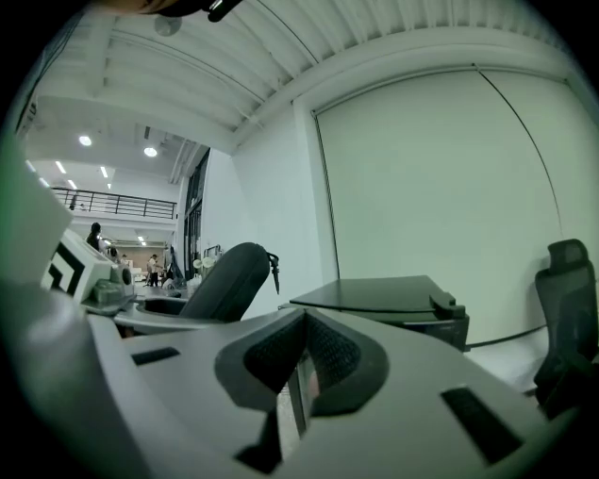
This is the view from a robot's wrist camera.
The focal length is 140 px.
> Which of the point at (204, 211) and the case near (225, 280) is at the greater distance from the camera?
The point at (204, 211).
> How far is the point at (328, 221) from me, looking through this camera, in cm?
105 cm.
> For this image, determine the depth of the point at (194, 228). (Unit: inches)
150 in.
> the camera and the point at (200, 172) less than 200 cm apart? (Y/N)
N.
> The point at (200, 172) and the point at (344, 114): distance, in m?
5.16 m.
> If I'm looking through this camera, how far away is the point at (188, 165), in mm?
4394 mm.
